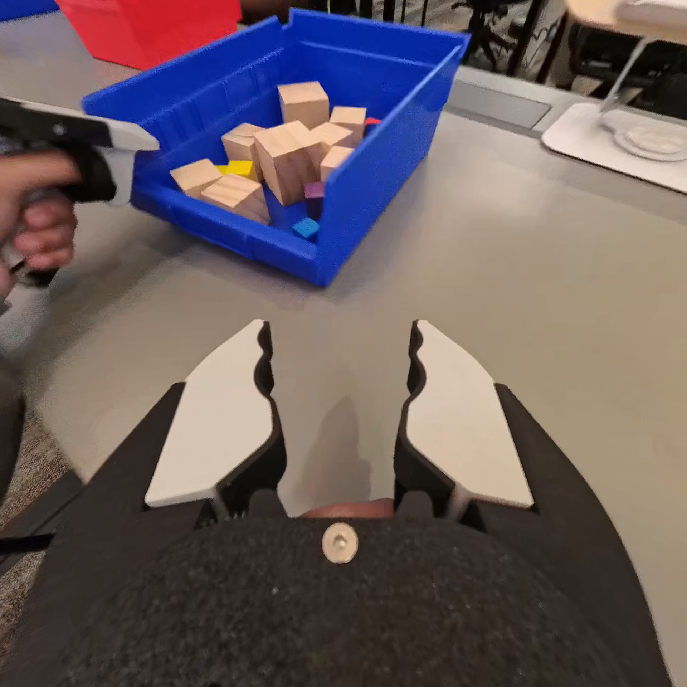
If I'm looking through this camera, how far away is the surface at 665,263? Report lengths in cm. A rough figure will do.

27 centimetres.

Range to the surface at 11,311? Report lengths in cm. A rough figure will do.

24 centimetres.

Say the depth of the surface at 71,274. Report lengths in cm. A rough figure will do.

26 centimetres.

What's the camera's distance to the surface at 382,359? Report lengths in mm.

215 millimetres.

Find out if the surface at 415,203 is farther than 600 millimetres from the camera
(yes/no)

No.

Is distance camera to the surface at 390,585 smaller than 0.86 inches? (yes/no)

No.

